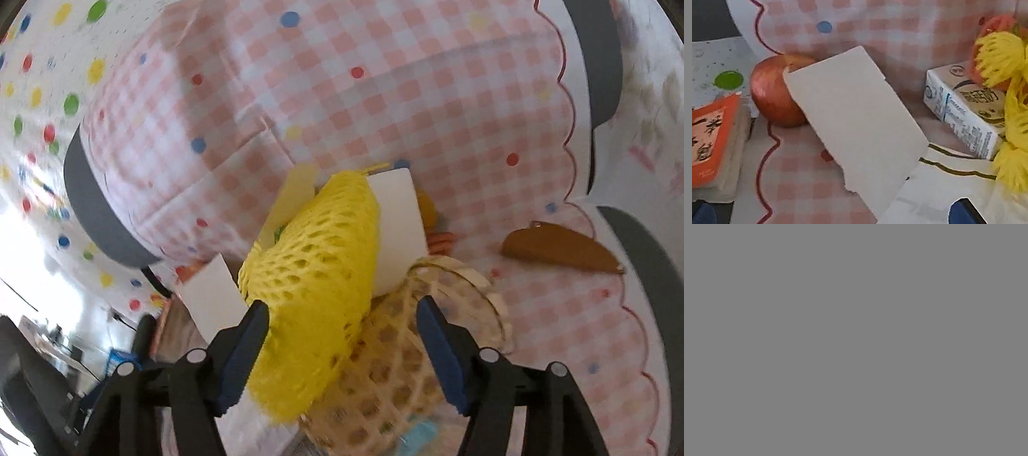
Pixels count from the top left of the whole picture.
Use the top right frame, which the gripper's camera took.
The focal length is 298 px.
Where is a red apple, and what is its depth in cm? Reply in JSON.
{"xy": [776, 96], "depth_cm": 26.9}
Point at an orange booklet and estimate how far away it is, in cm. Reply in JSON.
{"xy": [706, 142], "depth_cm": 25.2}
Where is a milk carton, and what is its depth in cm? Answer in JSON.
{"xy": [966, 108], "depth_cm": 23.6}
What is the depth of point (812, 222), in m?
0.221
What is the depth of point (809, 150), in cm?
27.2
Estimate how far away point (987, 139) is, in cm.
21.8
